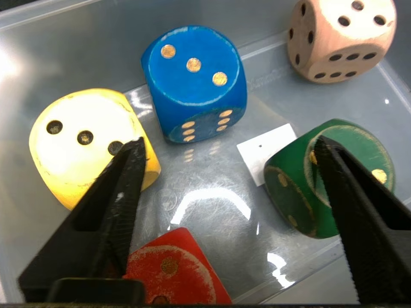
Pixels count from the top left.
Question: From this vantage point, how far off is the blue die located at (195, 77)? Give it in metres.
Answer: Roughly 0.144 m from the viewpoint.

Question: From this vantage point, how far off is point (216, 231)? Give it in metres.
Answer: Roughly 0.179 m from the viewpoint.

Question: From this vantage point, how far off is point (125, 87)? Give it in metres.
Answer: Roughly 0.193 m from the viewpoint.

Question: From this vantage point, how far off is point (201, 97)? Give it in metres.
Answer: Roughly 0.141 m from the viewpoint.

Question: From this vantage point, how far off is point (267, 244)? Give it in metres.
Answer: Roughly 0.178 m from the viewpoint.

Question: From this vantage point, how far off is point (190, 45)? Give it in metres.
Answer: Roughly 0.148 m from the viewpoint.

